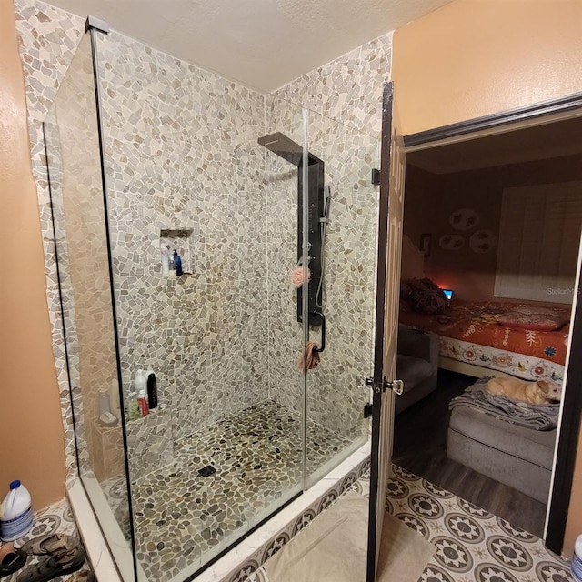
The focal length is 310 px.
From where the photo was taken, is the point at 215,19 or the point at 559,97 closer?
the point at 559,97

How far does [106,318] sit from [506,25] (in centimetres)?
208

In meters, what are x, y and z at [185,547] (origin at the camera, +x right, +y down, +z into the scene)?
(-0.49, 1.19, 1.44)

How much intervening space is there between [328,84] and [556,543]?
2830 mm

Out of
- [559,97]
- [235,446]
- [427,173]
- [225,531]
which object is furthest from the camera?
[427,173]

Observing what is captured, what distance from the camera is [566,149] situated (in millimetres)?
3785

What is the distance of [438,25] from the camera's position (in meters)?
1.53

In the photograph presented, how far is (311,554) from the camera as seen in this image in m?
1.47

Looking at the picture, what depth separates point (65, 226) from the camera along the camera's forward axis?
5.09 feet

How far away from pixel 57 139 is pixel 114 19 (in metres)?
0.76

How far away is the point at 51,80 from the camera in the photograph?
5.06 feet

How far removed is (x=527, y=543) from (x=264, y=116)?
3.09 m

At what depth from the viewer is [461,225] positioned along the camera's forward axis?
4781mm

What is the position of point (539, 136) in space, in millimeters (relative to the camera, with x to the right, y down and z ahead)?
(2637, -1635, 3289)

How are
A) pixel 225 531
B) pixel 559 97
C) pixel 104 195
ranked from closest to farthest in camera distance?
pixel 104 195 < pixel 559 97 < pixel 225 531

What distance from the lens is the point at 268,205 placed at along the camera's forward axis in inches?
99.5

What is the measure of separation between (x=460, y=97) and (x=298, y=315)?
63.0 inches

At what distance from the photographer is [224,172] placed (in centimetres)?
226

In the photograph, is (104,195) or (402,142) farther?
(402,142)

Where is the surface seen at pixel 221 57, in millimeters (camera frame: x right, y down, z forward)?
(-441, -1480, 1968)

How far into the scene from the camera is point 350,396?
2248 mm

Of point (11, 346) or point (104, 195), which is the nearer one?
point (104, 195)

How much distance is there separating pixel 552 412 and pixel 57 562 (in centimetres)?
278
